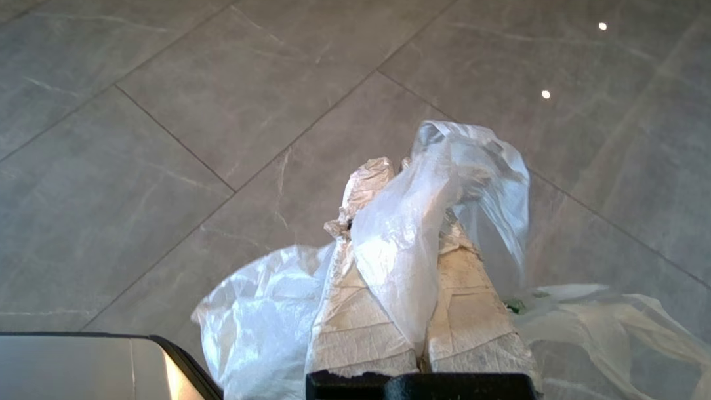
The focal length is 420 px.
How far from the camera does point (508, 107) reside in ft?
2.953

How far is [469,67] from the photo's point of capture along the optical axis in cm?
95.2

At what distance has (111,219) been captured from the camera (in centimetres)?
78.7

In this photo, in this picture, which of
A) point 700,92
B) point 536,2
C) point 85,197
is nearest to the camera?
point 85,197

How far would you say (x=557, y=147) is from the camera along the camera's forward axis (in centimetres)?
85.3

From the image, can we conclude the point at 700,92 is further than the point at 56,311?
Yes

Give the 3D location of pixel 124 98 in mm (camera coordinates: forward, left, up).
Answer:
(920, 501, 221)

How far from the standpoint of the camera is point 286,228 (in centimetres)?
77.6

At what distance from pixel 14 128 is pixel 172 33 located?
1.284ft

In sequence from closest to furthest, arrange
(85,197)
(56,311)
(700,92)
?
(56,311), (85,197), (700,92)

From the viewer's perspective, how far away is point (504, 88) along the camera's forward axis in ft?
3.029

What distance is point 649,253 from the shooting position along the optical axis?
751 millimetres

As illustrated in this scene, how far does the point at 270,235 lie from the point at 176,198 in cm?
20.1

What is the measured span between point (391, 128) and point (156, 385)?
0.622 metres

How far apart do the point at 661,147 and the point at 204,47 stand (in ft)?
3.323

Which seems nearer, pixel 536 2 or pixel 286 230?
pixel 286 230

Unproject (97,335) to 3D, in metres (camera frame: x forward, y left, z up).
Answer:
(0.444, 0.270, -0.142)

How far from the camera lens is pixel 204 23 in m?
1.025

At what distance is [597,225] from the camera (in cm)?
77.5

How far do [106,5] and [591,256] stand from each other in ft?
4.062

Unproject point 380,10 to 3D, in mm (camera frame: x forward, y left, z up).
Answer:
(1042, -59, 467)

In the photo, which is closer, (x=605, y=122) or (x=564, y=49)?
(x=605, y=122)

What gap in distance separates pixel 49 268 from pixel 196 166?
12.04 inches
